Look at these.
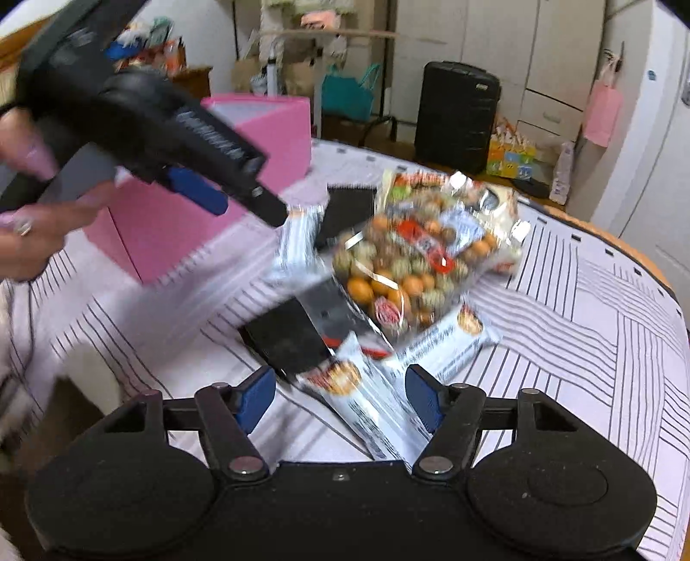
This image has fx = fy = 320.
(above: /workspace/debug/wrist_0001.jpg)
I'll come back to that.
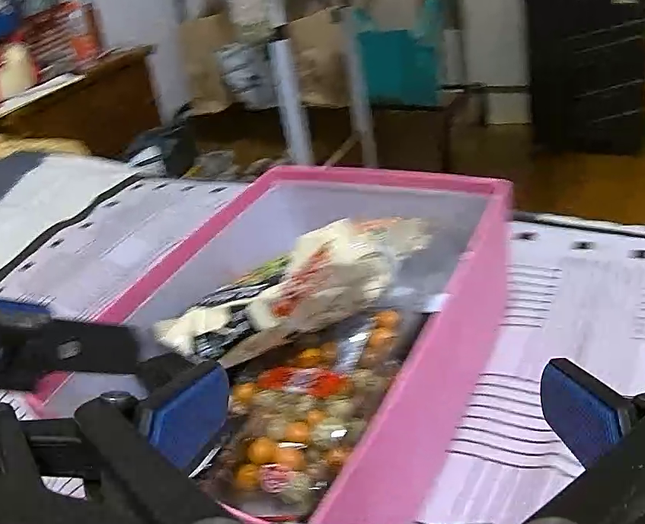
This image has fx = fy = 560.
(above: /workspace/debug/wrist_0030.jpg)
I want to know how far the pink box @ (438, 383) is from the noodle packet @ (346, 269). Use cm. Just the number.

8.0

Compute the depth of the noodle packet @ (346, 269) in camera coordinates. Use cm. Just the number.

31.5

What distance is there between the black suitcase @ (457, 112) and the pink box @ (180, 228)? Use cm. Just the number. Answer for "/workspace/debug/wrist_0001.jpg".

139.3

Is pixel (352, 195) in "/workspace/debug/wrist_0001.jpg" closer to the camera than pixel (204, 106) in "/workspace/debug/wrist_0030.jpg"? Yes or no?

yes

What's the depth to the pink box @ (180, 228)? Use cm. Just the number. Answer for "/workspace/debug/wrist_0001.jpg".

27.6

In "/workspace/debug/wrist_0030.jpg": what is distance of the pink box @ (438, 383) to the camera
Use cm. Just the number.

29.1

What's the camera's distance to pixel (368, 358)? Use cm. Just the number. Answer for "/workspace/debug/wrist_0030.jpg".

32.5

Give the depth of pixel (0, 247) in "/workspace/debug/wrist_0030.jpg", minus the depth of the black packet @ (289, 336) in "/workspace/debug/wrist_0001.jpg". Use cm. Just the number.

49.9

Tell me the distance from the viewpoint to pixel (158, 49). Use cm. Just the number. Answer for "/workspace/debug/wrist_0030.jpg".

177.7

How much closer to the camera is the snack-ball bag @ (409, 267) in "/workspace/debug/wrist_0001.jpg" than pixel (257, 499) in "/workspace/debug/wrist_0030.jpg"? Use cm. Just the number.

4.9

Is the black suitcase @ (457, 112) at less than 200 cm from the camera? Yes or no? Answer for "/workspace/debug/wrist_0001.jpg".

yes

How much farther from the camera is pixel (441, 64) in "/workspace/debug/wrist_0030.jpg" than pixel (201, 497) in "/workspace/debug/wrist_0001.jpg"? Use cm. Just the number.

149.8

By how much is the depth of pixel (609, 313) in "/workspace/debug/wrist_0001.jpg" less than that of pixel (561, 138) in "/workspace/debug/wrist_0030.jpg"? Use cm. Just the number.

122.5

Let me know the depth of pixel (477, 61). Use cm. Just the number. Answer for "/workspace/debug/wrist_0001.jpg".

114.1

